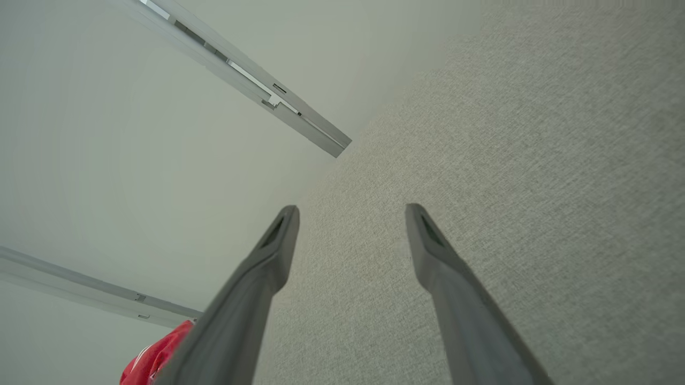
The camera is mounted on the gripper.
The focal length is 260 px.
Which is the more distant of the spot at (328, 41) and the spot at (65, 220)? spot at (65, 220)
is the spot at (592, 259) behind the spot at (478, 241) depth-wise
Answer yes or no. no
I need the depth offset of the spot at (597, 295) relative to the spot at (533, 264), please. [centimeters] -2.5
